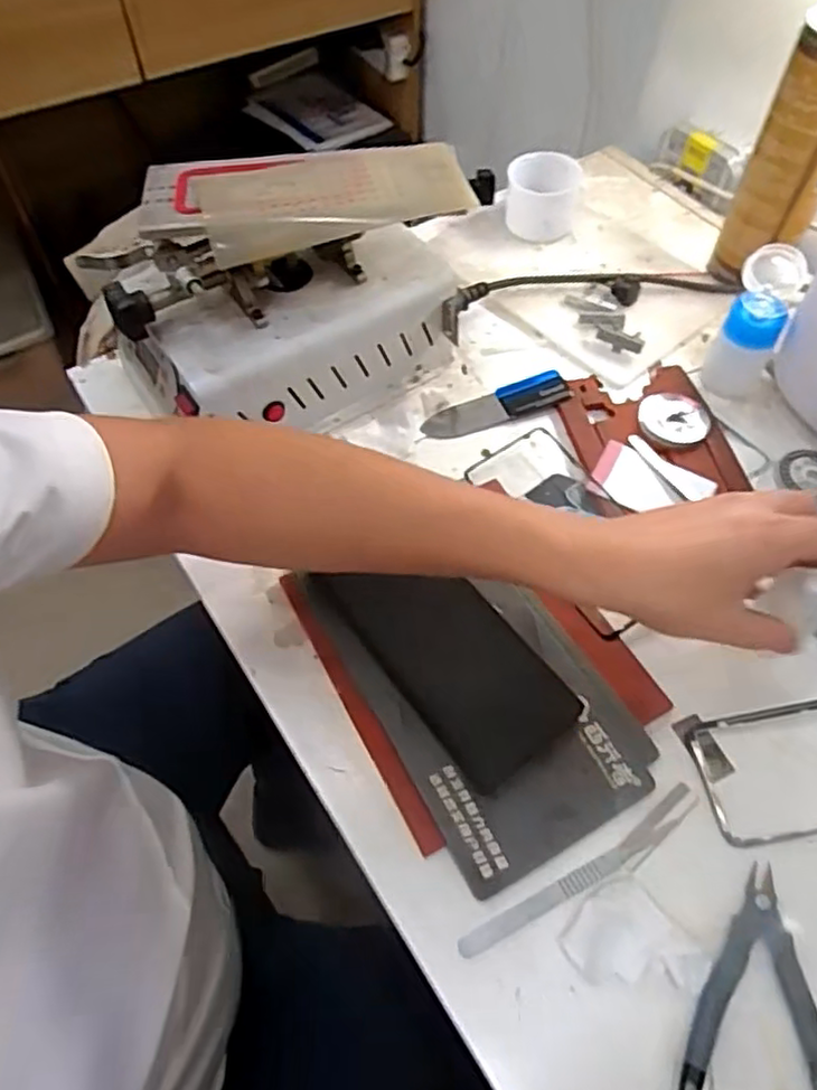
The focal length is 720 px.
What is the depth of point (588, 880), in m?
0.381
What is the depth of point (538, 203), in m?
0.641
